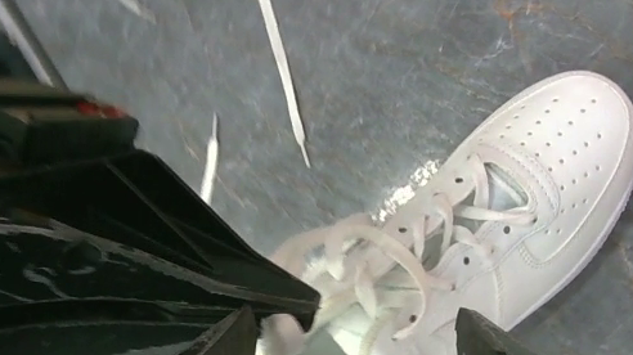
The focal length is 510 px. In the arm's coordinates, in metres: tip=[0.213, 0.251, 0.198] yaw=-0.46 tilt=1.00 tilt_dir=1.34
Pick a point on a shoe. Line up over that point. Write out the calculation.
Shoe: at (516, 212)
Spot straight below the gripper: (418, 315)
Error right in the image ≈ 0.044 m
Error up in the image ≈ 0.050 m
Image right, in the arm's axes = (cos(yaw), sin(yaw)) = (cos(-0.46), sin(-0.46)) = (0.896, -0.444)
Image up, in the arm's axes = (-sin(yaw), cos(yaw)) = (0.444, 0.896)
Move = error right × image right + error up × image up = 0.044 × (0.896, -0.444) + 0.050 × (0.444, 0.896) = (0.062, 0.025) m
New position = tip + move = (0.213, 0.251) + (0.062, 0.025) = (0.275, 0.276) m
Length of the move = √(0.062² + 0.025²) = 0.067 m
Already lined up (within 0.02 m)? 0.067 ≥ 0.02, so no
